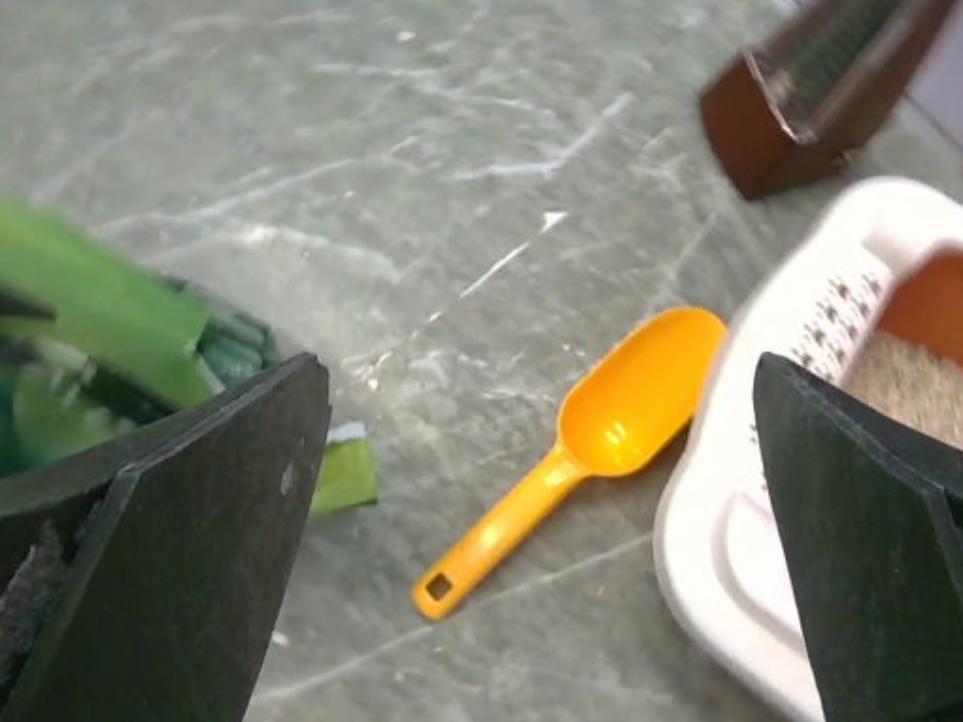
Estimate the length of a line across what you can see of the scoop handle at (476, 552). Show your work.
True span ~ 11.1 cm
Opposite edges: (419, 610), (570, 459)
Apparent span = sqrt((570 - 419)**2 + (610 - 459)**2) = 214 px
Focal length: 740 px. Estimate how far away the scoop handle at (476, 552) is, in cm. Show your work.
Depth = focal length * true span / apparent span = 740 * 11.1 / 214 = 38.4 cm
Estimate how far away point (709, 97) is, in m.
0.548
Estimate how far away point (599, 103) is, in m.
0.552
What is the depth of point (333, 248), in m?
0.472
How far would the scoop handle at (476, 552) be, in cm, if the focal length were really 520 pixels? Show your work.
Depth = focal length * true span / apparent span = 520 * 11.1 / 214 = 27.0 cm
